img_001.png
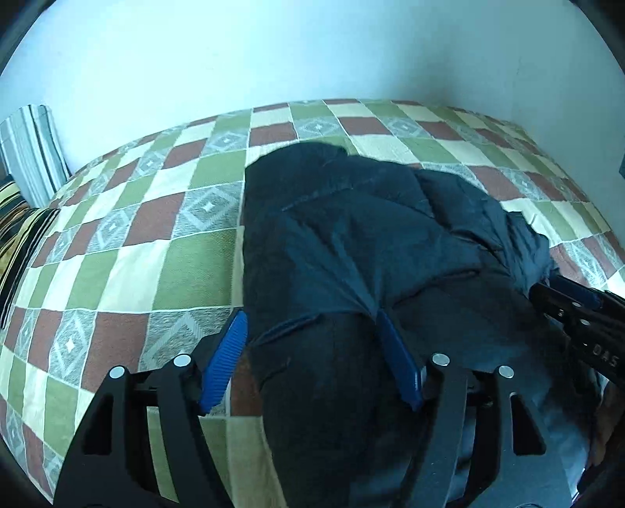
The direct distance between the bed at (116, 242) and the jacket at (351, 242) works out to 359 millimetres.
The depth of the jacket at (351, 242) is 135 millimetres.
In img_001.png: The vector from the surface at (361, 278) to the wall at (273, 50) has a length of 702 millimetres.
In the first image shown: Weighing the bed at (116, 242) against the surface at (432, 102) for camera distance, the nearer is the bed at (116, 242).
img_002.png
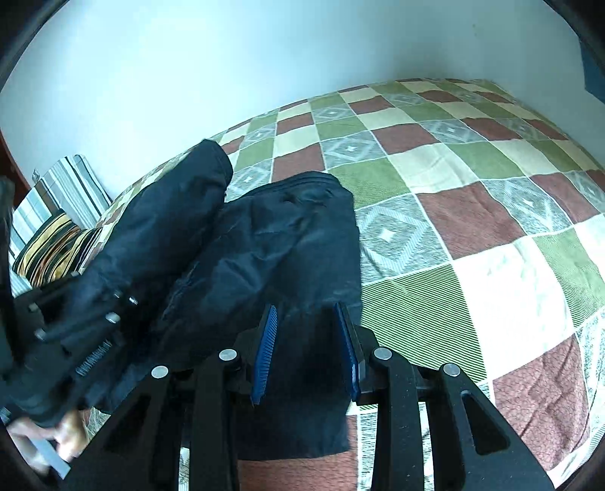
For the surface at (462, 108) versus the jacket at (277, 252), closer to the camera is the jacket at (277, 252).
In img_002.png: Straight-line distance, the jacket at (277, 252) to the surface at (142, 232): 94 millimetres.
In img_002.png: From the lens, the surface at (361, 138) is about 375 millimetres away.
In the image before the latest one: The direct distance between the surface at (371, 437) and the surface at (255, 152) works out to 433 millimetres.
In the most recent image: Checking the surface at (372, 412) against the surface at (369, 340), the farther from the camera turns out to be the surface at (372, 412).
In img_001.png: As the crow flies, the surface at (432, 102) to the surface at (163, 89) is 870 millimetres.
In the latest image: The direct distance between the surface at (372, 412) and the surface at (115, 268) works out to 190 millimetres.
